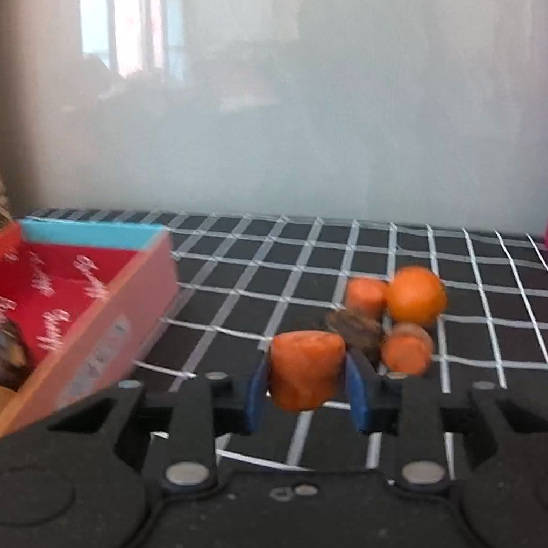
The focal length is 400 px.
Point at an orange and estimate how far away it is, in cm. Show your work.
Pixel: (417, 297)
Opposite edges: (387, 290), (447, 301)
Size in the image = √((447 - 387)² + (301 - 290)²) = 61 px
True size ≈ 4.1 cm
Distance = focal length · true size / size in the image = 400 · 4.1 / 61 = 26.9 cm
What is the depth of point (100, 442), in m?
0.061
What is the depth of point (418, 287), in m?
0.256
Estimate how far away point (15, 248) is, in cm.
29.7
